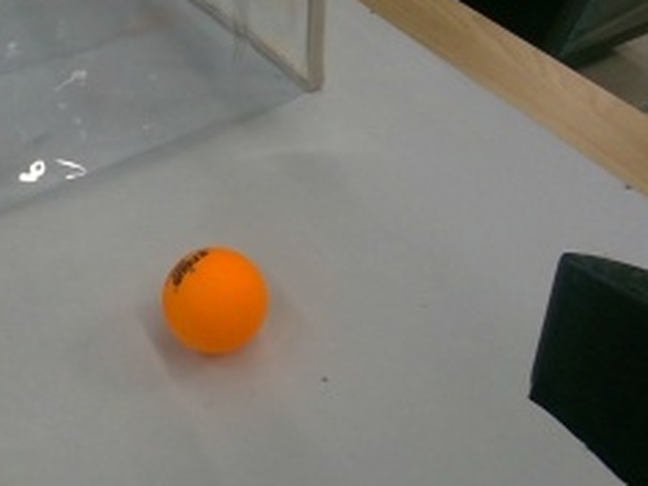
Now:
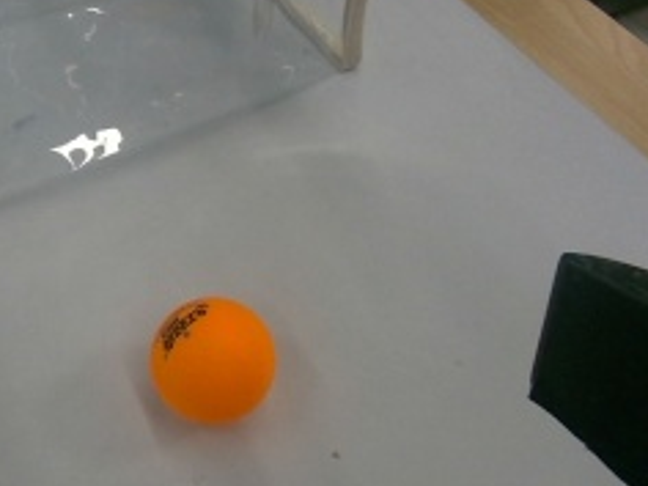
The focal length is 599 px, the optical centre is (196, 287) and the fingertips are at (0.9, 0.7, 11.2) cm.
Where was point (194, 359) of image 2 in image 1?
[199, 291]
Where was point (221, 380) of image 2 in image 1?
[221, 308]
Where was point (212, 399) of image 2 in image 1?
[214, 324]
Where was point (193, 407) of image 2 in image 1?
[197, 333]
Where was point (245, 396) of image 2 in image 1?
[243, 323]
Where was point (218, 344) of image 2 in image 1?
[218, 279]
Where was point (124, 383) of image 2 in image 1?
[138, 330]
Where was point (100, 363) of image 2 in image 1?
[116, 319]
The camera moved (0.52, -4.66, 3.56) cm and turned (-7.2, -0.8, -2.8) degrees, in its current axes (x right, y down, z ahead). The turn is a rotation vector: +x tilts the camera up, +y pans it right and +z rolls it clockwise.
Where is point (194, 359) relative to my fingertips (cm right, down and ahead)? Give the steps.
Same point in image 1: (199, 291)
Lens distortion: small
Corrected for the turn = (199, 291) rotated by (7.2, 0.8, 2.8) degrees = (209, 216)
Disparity in y = 216 - 359 = -143 px
Pixels from centre = 216 - 287 = -71 px
Depth = (focal length · move down - pixels from centre · move ahead) / disparity = (599 · (-4.66) - (-71) · 3.56) / (-143) = (-2791.34 - (-252.76)) / (-143) = -2538.58 / (-143) = 17.8 cm
Right of the camera = (x - centre x) · depth / focal length = (194 - 196) · 17.8 / 599 = -0.1 cm
Down from the camera = (y - centre y) · depth / focal length = (359 - 287) · 17.8 / 599 = 2.1 cm
Offset = (right, down, depth) - fingertips = (-0.1, 2.1, 17.8) - (0.9, 0.7, 11.2) = (-1.0, 1.4, 6.6) cm
Would the fingertips close on that exact spot? no
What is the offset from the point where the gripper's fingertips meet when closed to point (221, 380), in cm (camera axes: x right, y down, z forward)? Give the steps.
Same point in image 1: (221, 308)
Lens distortion: small
Corrected for the turn = (221, 308) rotated by (7.2, 0.8, 2.8) degrees = (230, 234)
Disparity in y = 234 - 380 = -146 px
Pixels from centre = 234 - 287 = -53 px
Depth = (focal length · move down - pixels from centre · move ahead) / disparity = (599 · (-4.66) - (-53) · 3.56) / (-146) = (-2791.34 - (-188.68)) / (-146) = -2602.66 / (-146) = 17.8 cm
Right of the camera = (x - centre x) · depth / focal length = (221 - 196) · 17.8 / 599 = 0.7 cm
Down from the camera = (y - centre y) · depth / focal length = (380 - 287) · 17.8 / 599 = 2.8 cm
Offset = (right, down, depth) - fingertips = (0.7, 2.8, 17.8) - (0.9, 0.7, 11.2) = (-0.2, 2.1, 6.6) cm
Would the fingertips close on that exact spot? no
